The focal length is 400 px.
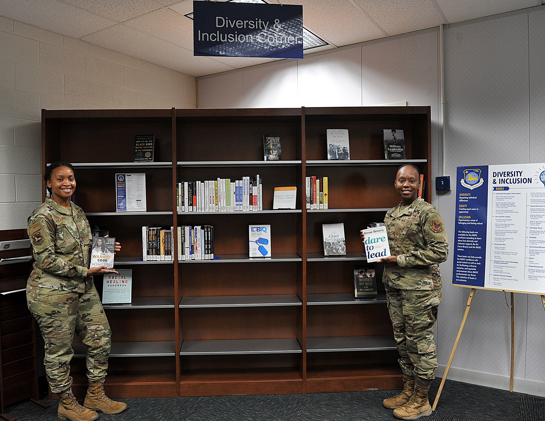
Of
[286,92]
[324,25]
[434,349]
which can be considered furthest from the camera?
[286,92]

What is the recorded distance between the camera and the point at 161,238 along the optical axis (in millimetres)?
3285

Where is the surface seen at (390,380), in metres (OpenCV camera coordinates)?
(0.98, 1.42, 3.36)

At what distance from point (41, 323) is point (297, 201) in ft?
6.98

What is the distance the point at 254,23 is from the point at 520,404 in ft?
11.1

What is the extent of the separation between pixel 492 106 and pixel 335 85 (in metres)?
1.47

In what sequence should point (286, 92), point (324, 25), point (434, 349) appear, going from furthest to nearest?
point (286, 92) → point (324, 25) → point (434, 349)

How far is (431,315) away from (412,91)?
203 centimetres

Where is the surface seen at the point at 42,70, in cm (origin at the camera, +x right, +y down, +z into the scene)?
(-203, -124, 354)

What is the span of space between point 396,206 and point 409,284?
684 millimetres

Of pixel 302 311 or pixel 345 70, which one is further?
pixel 345 70

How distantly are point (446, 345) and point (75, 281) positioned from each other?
10.3 ft

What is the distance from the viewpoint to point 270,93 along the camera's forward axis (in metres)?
4.53

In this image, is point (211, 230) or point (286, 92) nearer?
point (211, 230)

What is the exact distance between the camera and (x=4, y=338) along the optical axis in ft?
9.76

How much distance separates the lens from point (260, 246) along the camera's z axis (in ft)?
11.3

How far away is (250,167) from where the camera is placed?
3.62 meters

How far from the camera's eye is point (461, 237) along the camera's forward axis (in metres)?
3.09

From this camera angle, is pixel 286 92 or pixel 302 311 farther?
pixel 286 92

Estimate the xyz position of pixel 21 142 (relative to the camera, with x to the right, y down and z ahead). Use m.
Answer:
(-2.14, -0.58, 3.42)

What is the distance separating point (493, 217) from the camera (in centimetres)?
297

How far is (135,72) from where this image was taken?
4.37 meters

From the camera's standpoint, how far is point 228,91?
4834 mm
